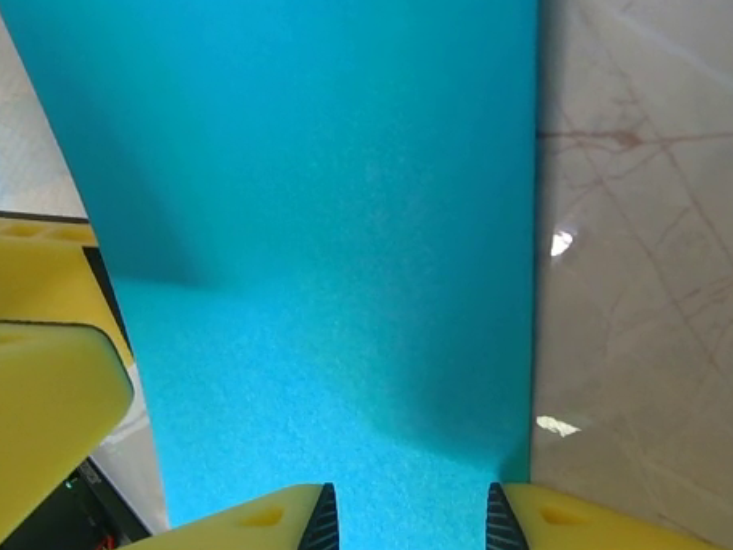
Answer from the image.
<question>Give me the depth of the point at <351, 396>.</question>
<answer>9.8 centimetres.</answer>
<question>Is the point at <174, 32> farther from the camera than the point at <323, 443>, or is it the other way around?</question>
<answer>The point at <323, 443>.</answer>
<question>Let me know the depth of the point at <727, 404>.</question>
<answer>5.9 centimetres.</answer>
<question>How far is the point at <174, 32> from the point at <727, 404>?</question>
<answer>7.8 centimetres.</answer>
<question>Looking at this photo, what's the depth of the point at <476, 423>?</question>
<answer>8.6 centimetres.</answer>
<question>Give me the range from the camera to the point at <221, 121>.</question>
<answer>8.6 centimetres.</answer>
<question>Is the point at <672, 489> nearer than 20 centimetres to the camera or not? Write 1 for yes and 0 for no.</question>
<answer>1</answer>
